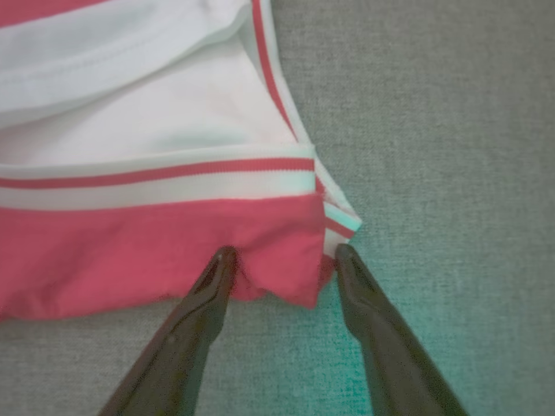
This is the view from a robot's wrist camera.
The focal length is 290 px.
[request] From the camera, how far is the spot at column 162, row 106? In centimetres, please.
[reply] roughly 10.3 cm
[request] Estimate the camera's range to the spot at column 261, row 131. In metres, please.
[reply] roughly 0.103 m
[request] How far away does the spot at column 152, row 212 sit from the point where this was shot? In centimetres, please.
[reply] roughly 9.8 cm
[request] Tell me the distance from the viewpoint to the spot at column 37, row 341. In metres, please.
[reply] roughly 0.100 m
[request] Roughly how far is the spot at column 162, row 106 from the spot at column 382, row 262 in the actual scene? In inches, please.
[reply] roughly 3.9 in
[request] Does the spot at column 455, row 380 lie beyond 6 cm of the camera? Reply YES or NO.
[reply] YES
